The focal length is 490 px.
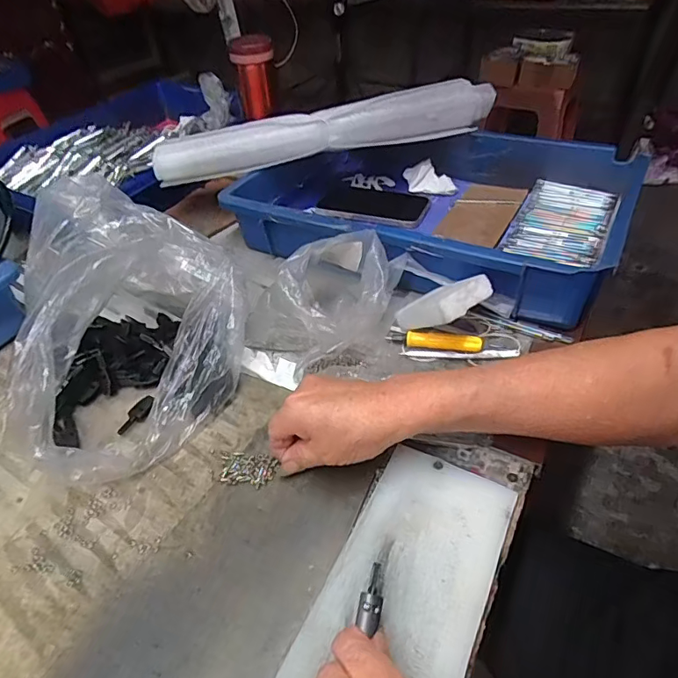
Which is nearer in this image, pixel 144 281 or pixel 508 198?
pixel 144 281

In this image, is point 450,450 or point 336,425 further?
point 450,450

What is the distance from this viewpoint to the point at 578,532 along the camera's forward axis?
3.154 feet

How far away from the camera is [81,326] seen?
0.40 m

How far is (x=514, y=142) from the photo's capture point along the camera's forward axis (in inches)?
24.25

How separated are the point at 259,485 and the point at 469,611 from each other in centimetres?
16.9

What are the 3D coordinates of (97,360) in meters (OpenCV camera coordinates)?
(-0.227, 0.020, 0.459)

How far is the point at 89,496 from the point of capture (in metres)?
0.38

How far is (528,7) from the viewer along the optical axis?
152.3 centimetres

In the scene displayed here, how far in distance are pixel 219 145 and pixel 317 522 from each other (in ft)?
1.49

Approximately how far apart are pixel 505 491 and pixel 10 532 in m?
0.36

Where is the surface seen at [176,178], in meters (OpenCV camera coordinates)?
(-0.194, -0.192, 0.585)

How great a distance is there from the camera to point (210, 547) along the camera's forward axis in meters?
0.34

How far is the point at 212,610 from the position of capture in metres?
0.31

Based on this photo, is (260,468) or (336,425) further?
(260,468)

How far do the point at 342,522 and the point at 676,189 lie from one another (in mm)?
1958

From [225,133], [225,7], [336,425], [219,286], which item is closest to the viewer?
[336,425]

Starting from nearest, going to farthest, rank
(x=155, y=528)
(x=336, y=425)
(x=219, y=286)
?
(x=336, y=425) → (x=155, y=528) → (x=219, y=286)

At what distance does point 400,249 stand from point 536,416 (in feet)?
0.73

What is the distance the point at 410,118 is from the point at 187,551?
21.19 inches

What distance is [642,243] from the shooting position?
1492mm

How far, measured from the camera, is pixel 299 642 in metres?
0.28

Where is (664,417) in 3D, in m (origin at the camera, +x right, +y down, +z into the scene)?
(0.200, 0.048, 0.301)
